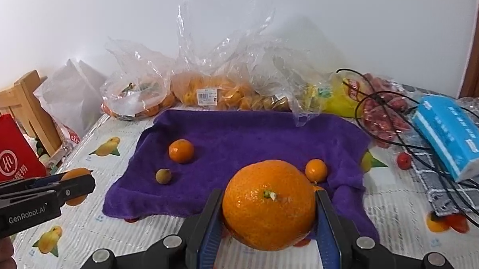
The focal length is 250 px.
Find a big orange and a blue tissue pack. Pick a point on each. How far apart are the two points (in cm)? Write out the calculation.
Big orange: at (269, 198), depth ≈ 9.5 cm
Blue tissue pack: at (464, 149), depth ≈ 28.5 cm
Offset across the image ≈ 29.5 cm
Depth offset = 28.5 − 9.5 = 19.0 cm
Distance = √(offset across the image² + depth offset²) = √(29.5² + 19.0²) = 35.1 cm
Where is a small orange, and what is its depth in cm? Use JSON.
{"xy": [181, 149], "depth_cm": 37.8}
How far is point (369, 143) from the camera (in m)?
0.401
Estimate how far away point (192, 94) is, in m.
0.525
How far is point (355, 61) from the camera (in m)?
0.531
